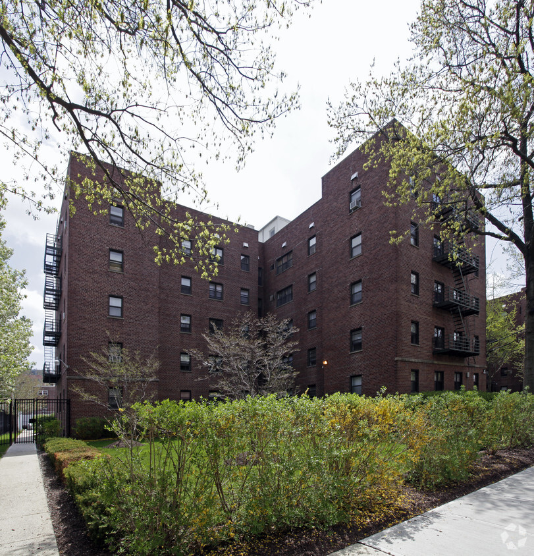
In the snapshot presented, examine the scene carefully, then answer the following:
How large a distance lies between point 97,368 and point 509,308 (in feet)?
156

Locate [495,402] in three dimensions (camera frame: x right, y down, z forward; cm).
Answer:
(571, 312, 937)

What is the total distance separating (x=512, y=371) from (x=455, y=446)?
45.9m

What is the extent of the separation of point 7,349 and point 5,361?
2.42 m

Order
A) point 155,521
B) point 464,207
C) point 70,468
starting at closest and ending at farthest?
point 155,521
point 70,468
point 464,207

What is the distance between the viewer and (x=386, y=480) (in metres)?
5.47

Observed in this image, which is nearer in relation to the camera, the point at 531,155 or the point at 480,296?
the point at 531,155

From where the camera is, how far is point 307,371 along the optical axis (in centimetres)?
2472

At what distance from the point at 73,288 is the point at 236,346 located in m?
9.48

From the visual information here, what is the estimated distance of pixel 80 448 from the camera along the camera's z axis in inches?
402

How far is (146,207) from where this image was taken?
812 centimetres

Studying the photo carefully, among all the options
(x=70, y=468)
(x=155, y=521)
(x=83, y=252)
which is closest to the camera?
(x=155, y=521)

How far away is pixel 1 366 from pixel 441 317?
23471 mm

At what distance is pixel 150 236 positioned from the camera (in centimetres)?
2281

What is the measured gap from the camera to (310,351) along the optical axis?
2519 cm

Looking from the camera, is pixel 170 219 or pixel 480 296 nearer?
pixel 170 219

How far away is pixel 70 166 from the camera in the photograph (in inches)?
803

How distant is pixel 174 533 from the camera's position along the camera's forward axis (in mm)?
3824

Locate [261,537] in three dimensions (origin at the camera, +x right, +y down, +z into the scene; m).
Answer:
(-0.06, 3.00, 4.34)

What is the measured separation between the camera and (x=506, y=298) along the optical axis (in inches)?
1601

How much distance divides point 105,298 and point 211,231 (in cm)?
768

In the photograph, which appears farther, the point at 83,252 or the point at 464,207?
the point at 83,252

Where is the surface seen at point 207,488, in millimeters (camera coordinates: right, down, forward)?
(-636, 2257, 4020)
